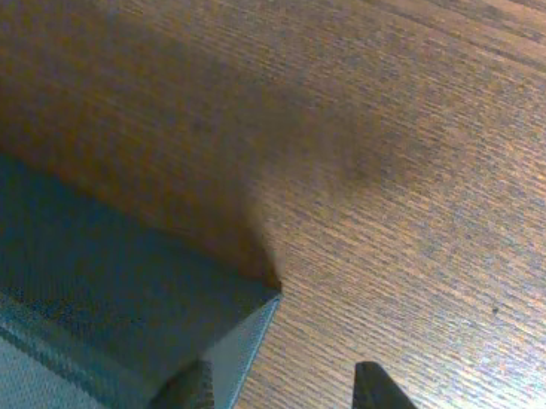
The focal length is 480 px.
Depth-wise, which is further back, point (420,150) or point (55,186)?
point (55,186)
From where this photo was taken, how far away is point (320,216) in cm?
15.0cm
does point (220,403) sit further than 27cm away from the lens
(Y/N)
N
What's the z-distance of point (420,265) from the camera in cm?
14.2cm
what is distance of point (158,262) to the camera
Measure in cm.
14.5cm
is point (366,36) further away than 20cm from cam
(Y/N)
N
